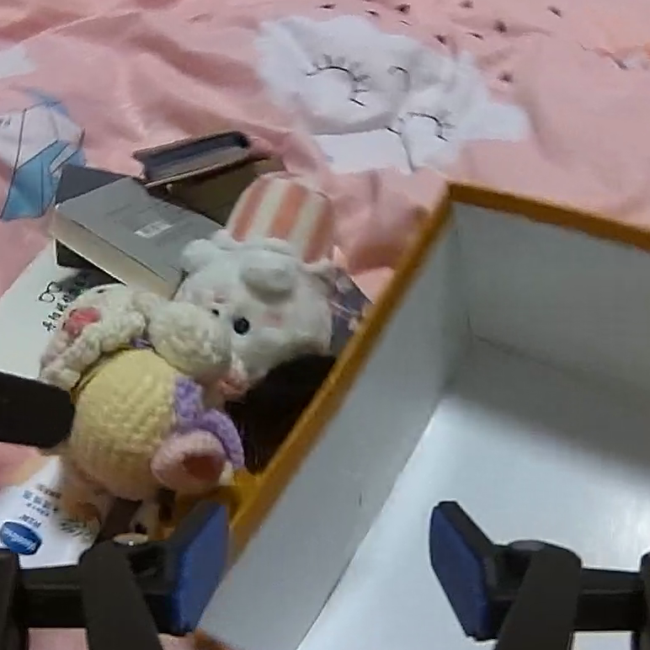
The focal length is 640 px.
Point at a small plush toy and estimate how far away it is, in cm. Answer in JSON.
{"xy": [136, 358], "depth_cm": 22.2}
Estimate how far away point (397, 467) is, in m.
0.31
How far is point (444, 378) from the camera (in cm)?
32.7
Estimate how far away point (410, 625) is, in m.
0.27
